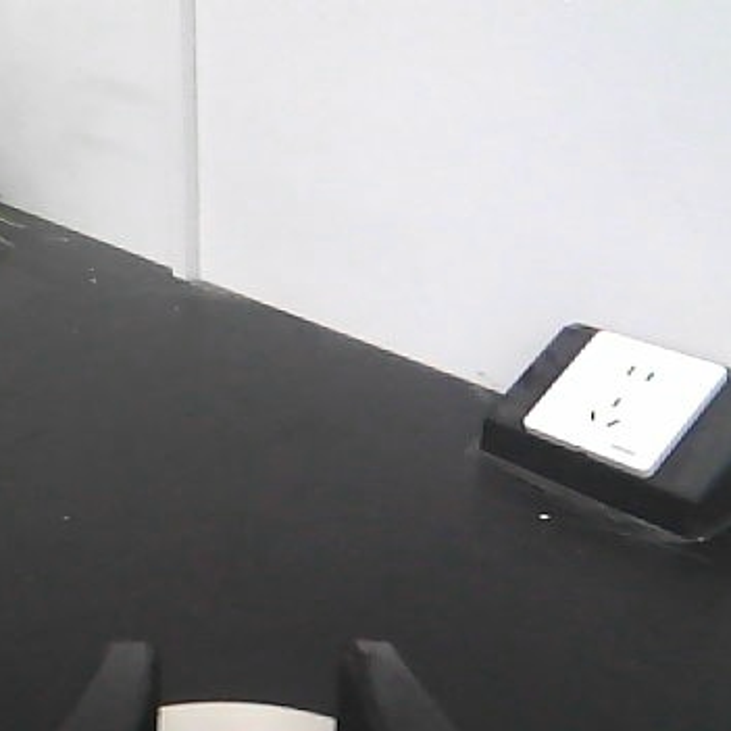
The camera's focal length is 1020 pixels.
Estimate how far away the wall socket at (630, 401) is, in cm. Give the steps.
Actual span ~ 9.0 cm
Endpoints: (560, 373), (689, 425)
Span in the image = sqrt((689 - 560)**2 + (425 - 373)**2) = 139 px
Distance from the camera = focal length * actual span / span in the image = 1020 * 9.0 / 139 = 66.0 cm
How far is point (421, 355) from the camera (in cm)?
82.1
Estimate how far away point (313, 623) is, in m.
0.501
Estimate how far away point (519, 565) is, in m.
0.553
